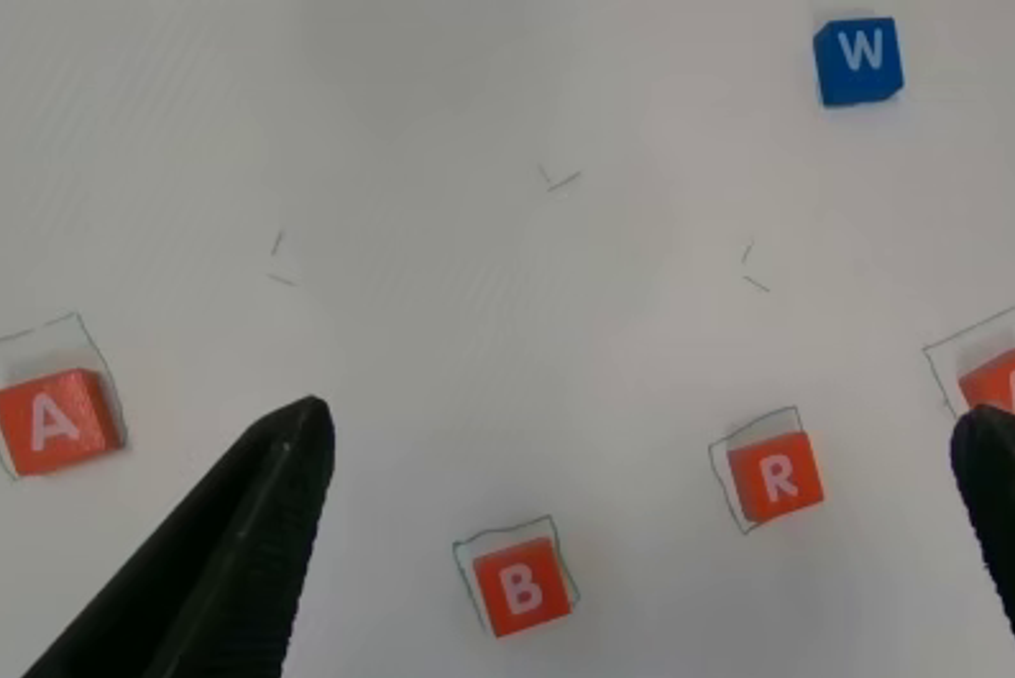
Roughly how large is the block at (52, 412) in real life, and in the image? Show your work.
True size: about 3.0 cm
Opposite edges: (41, 379), (70, 464)
Size in the image = sqrt((70 - 41)^2 + (464 - 379)^2) = 90 px
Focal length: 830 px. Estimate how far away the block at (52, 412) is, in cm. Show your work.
Depth = focal length * true size / size in the image = 830 * 3.0 / 90 = 27.7 cm
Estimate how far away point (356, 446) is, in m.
0.309
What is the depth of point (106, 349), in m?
0.293
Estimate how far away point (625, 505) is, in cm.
32.9
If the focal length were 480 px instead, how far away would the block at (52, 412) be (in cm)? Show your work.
Depth = focal length * true size / size in the image = 480 * 3.0 / 90 = 16.0 cm
